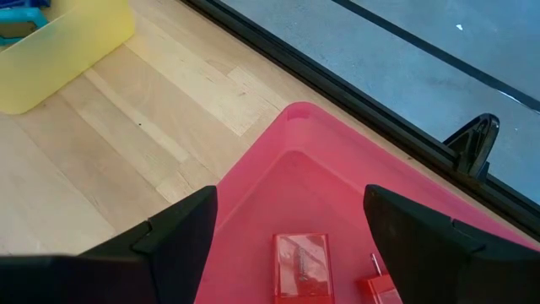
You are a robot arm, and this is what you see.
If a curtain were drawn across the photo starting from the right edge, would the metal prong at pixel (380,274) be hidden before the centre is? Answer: yes
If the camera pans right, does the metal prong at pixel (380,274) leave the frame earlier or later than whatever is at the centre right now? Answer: later
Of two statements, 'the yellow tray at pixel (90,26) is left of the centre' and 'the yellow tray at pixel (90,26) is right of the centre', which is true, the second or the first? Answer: the first
